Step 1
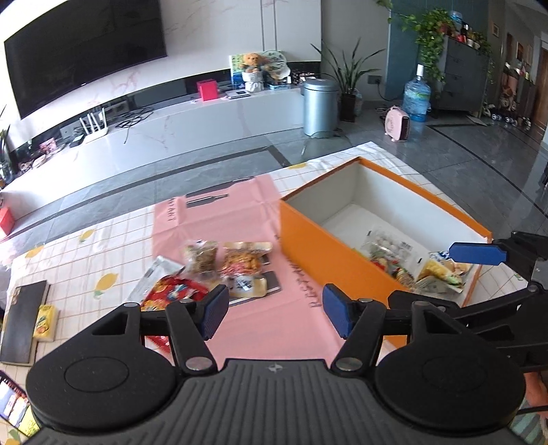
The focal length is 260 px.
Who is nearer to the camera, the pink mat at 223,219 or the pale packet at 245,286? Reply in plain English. Between the pale packet at 245,286 and the pink mat at 223,219, the nearer to the camera turns out to be the pale packet.
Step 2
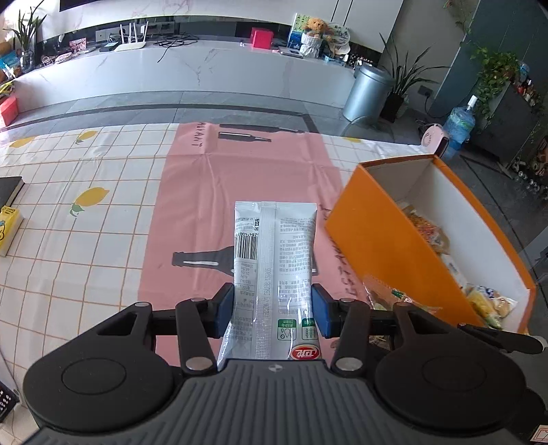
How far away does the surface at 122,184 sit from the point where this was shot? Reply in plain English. The surface at 122,184 appears at a camera distance of 0.329 meters.
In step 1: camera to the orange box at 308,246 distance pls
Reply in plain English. From where the picture was taken, the orange box at 308,246 is about 0.370 meters away.
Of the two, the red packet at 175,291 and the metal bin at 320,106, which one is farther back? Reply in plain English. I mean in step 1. Comparing the red packet at 175,291 with the metal bin at 320,106, the object at greater depth is the metal bin.
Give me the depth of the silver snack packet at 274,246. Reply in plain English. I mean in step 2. The range from the camera to the silver snack packet at 274,246 is 0.163 meters.
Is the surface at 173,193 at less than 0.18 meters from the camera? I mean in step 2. No
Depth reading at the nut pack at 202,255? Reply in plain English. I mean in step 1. The estimated depth of the nut pack at 202,255 from the camera is 0.400 meters.
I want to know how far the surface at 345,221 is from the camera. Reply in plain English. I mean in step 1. In camera coordinates, the surface at 345,221 has a depth of 0.497 meters.
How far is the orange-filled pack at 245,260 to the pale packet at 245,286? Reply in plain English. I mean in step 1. The orange-filled pack at 245,260 and the pale packet at 245,286 sit about 0.043 meters from each other.
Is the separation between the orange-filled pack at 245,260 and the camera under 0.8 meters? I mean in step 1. Yes
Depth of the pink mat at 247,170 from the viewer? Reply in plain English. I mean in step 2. The range from the camera to the pink mat at 247,170 is 0.394 meters.
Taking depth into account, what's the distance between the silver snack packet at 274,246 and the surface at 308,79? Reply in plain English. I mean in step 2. The distance separating the silver snack packet at 274,246 and the surface at 308,79 is roughly 1.663 meters.
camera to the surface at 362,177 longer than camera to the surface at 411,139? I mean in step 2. No
